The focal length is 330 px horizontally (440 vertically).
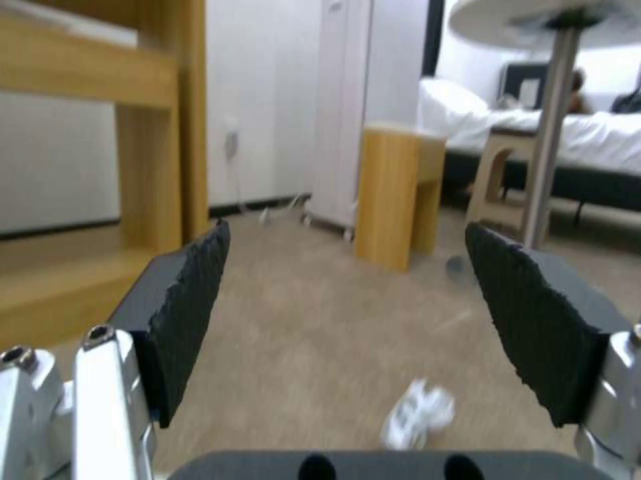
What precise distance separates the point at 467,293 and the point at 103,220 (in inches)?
56.99

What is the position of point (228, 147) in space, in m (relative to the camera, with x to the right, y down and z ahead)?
(-0.495, -0.370, 1.737)

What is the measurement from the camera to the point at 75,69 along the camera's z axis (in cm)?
66.8

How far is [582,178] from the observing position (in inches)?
70.77

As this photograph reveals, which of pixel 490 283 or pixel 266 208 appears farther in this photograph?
pixel 266 208

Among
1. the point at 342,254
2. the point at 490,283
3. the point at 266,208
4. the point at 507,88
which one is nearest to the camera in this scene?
the point at 490,283

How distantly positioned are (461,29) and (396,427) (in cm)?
118.8

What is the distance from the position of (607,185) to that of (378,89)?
4.410 feet

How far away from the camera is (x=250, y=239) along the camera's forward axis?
1456 mm

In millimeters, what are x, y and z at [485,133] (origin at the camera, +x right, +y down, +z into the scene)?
(1058, -512, 2076)

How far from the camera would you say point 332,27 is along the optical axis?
1.45 metres

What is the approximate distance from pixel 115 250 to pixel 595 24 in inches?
59.95

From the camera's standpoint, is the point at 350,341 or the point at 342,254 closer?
the point at 350,341

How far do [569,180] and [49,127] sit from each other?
2.49 metres

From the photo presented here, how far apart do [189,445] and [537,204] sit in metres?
1.18

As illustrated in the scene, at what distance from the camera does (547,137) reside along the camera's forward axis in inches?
42.27

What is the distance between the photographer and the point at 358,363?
75.1 cm

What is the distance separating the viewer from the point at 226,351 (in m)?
0.75

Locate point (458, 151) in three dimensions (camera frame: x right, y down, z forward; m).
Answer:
(0.936, -0.454, 2.208)

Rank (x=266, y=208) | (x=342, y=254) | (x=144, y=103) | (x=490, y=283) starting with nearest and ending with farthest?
(x=490, y=283) → (x=144, y=103) → (x=342, y=254) → (x=266, y=208)

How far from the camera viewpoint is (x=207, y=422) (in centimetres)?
57.5

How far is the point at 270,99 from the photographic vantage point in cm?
186.1

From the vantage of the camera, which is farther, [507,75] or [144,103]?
[507,75]
